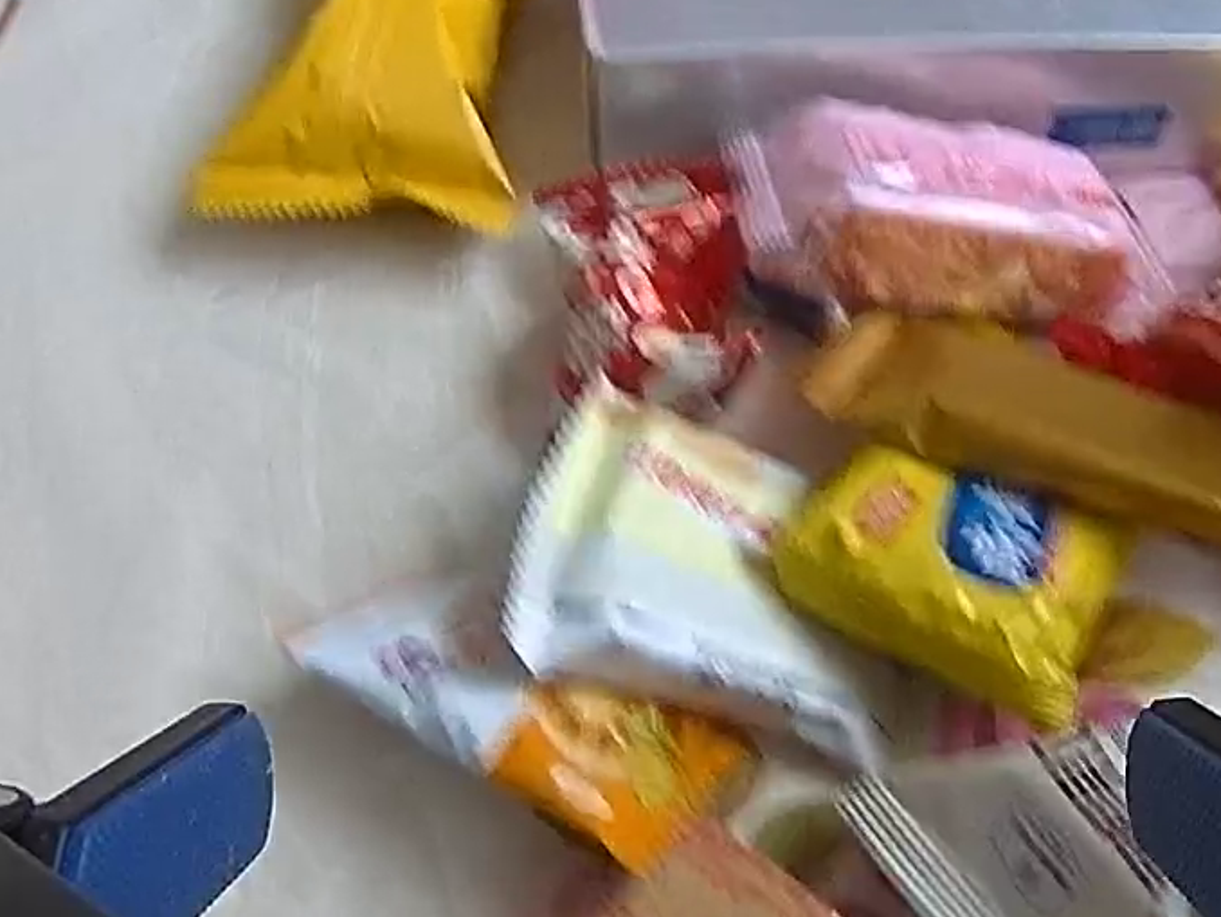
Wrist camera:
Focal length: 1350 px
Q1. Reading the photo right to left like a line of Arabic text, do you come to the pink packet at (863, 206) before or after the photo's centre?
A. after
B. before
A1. B

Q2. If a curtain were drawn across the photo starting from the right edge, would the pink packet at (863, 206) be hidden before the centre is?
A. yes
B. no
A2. A

